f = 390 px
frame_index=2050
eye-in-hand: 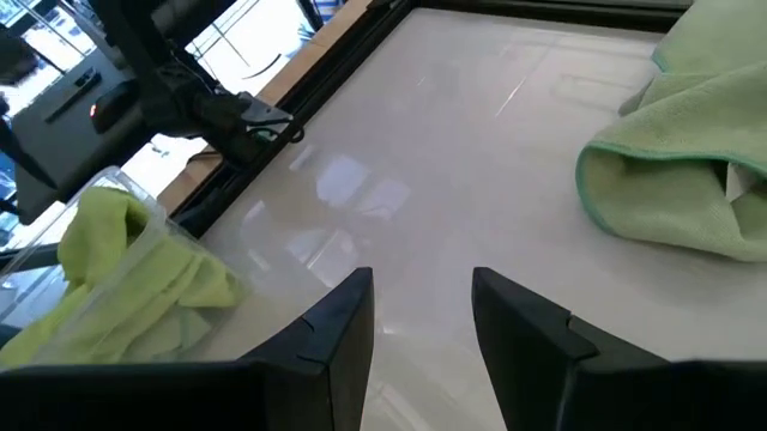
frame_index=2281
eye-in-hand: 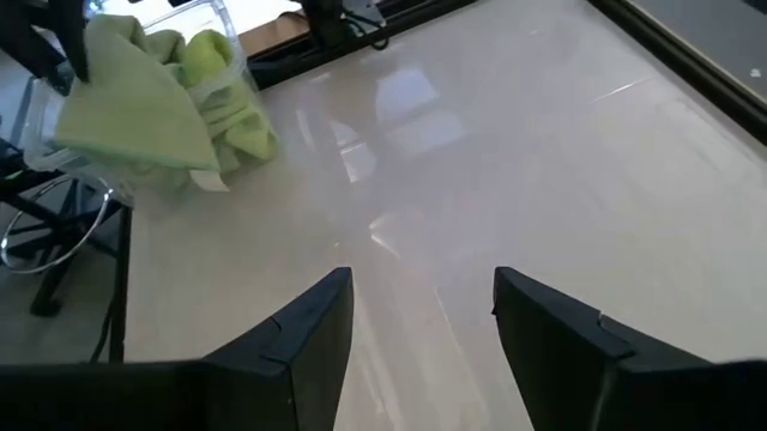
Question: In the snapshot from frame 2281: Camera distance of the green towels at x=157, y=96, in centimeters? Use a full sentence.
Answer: The picture puts the green towels at x=157, y=96 at a depth of 41.1 centimeters.

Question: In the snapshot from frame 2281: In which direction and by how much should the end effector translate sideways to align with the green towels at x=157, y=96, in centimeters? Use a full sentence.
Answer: Measured left/right from the fingertips, the green towels at x=157, y=96 sit 26.1 centimeters to the left.

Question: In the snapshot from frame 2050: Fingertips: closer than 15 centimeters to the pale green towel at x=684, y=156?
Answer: nope

